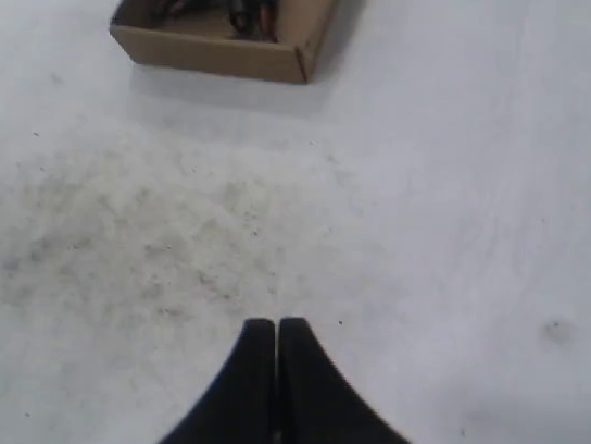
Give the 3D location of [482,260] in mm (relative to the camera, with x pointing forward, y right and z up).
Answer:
(309, 107, -22)

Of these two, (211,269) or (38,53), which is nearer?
(211,269)

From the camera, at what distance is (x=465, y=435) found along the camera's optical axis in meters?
0.275

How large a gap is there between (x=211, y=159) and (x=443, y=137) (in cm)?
15.8

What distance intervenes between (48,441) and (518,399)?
0.262 meters

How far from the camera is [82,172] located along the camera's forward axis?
38.9 cm

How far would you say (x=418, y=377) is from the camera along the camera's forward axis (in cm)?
29.0

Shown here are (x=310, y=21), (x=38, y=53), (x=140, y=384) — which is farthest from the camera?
(x=38, y=53)

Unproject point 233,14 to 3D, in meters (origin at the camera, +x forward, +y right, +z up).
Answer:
(0.410, -0.049, 0.161)

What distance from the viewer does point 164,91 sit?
40.8 cm

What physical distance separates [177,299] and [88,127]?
166 millimetres

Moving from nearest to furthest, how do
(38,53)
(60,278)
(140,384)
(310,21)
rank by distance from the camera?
(140,384), (60,278), (310,21), (38,53)

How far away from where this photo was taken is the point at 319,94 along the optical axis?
1.245 ft

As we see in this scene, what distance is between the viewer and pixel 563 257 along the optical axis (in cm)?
30.2

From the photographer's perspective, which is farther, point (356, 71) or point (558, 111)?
point (356, 71)

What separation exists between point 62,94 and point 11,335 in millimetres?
196

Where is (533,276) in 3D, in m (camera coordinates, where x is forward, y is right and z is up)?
(0.301, 0.131, -0.030)

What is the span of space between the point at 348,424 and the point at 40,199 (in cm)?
36.8

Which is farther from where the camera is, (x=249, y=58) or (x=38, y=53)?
(x=38, y=53)

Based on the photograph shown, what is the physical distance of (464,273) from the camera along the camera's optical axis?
0.308m

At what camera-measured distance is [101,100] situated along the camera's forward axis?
0.415 metres

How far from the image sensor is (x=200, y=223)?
0.354 meters

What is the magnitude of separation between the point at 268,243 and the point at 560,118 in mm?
197
